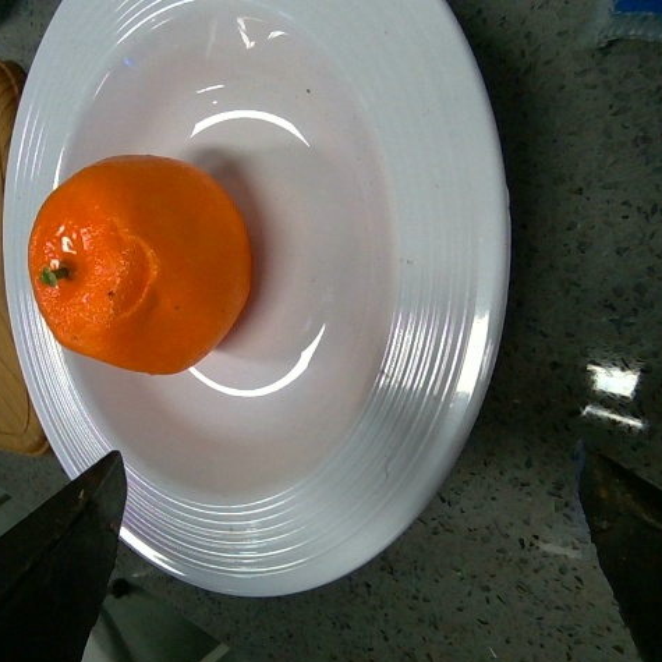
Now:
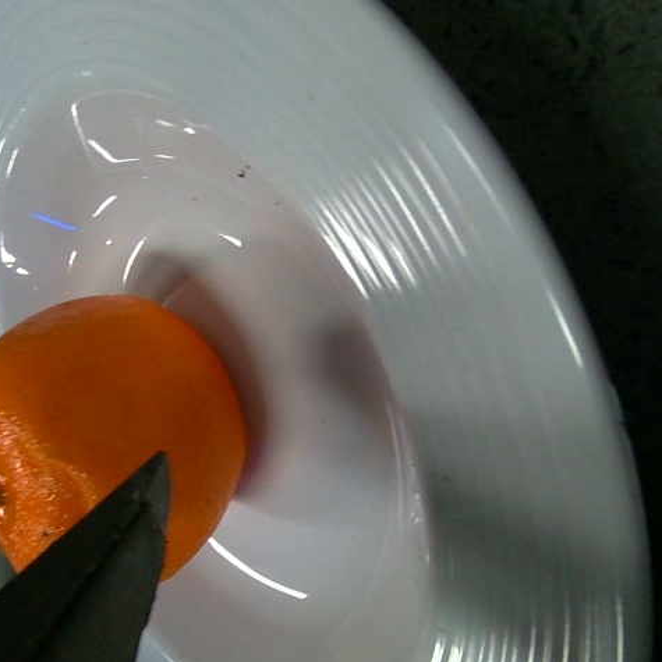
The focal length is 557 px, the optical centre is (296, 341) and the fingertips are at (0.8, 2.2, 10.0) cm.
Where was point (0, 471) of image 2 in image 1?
[81, 249]
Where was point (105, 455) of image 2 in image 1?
[172, 246]
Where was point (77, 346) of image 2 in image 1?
[163, 176]
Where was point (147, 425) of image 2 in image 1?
[200, 241]
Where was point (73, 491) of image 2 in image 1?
[142, 265]
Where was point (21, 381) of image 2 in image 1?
[121, 185]
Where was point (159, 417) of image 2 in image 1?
[208, 240]
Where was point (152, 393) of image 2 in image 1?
[206, 225]
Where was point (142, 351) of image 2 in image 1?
[204, 196]
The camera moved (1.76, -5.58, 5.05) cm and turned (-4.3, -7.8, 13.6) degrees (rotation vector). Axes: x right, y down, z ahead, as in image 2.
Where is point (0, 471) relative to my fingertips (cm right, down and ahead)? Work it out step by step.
In image 1: (81, 249)
Lens distortion: small
Corrected for the turn = (81, 249) rotated by (4.3, 7.8, -13.6) degrees = (142, 254)
Disparity in y = 254 − 471 = -217 px
Pixels from centre = 254 − 341 = -87 px
Depth = (focal length × move down − pixels from centre × move ahead) ÷ disparity = (557 × (-5.58) − (-87) × 5.05) ÷ (-217) = (-3108.06 − (-439.35)) ÷ (-217) = -2668.71 ÷ (-217) = 12.3 cm
Right of the camera = (x − centre x) × depth ÷ focal length = (0 − 296) × 12.3 ÷ 557 = -6.5 cm
Down from the camera = (y − centre y) × depth ÷ focal length = (471 − 341) × 12.3 ÷ 557 = 2.9 cm
From the fingertips = (right, down, depth) − fingertips = (-6.5, 2.9, 12.3) − (0.8, 2.2, 10.0) = (-7.3, 0.7, 2.3) cm
Between the fingers? no
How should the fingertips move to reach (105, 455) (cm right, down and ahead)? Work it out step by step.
In image 1: (172, 246)
Lens distortion: small
Corrected for the turn = (172, 246) rotated by (4.3, 7.8, -13.6) degrees = (224, 228)
Disparity in y = 228 − 455 = -227 px
Pixels from centre = 228 − 341 = -113 px
Depth = (focal length × move down − pixels from centre × move ahead) ÷ disparity = (557 × (-5.58) − (-113) × 5.05) ÷ (-227) = (-3108.06 − (-570.65)) ÷ (-227) = -2537.41 ÷ (-227) = 11.2 cm
Right of the camera = (x − centre x) × depth ÷ focal length = (105 − 296) × 11.2 ÷ 557 = -3.8 cm
Down from the camera = (y − centre y) × depth ÷ focal length = (455 − 341) × 11.2 ÷ 557 = 2.3 cm
From the fingertips = (right, down, depth) − fingertips = (-3.8, 2.3, 11.2) − (0.8, 2.2, 10.0) = (-4.6, 0.1, 1.2) cm
Between the fingers? maybe
